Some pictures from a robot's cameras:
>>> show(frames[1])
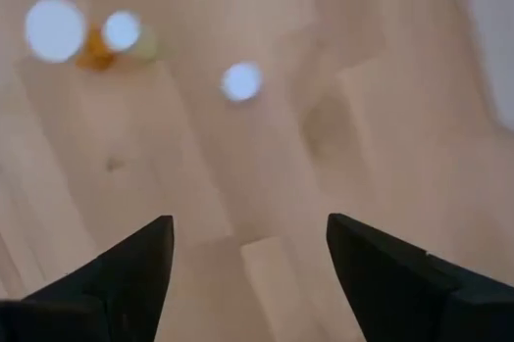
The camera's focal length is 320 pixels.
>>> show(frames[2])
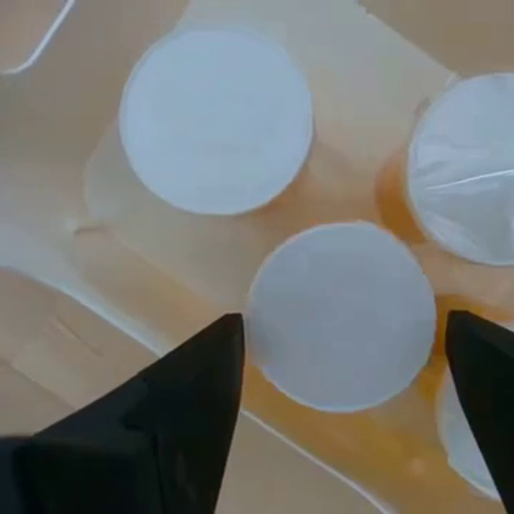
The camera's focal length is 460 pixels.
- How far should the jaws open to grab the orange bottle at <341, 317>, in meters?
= 0.042
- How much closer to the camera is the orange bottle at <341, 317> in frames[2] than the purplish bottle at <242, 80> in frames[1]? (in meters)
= 0.127
